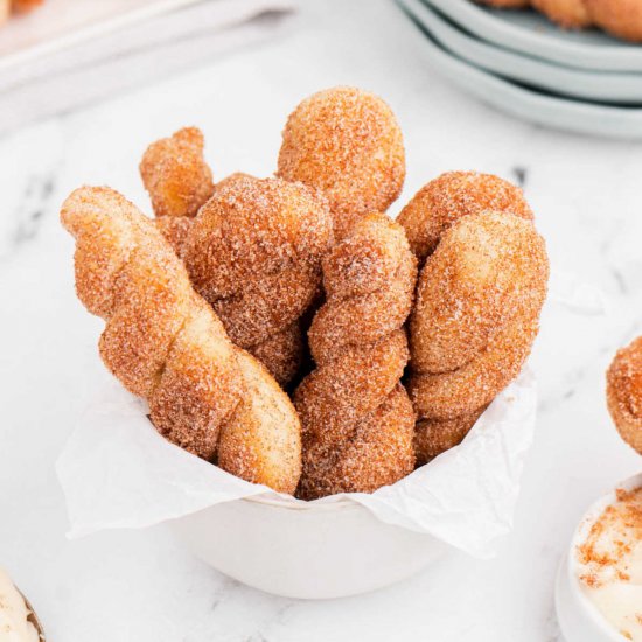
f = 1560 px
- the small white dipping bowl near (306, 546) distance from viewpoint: 0.634 m
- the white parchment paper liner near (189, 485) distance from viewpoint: 0.621 m
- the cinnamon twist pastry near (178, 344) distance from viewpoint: 0.616 m
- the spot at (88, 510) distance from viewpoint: 0.637 m
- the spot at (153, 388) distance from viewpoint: 0.630 m
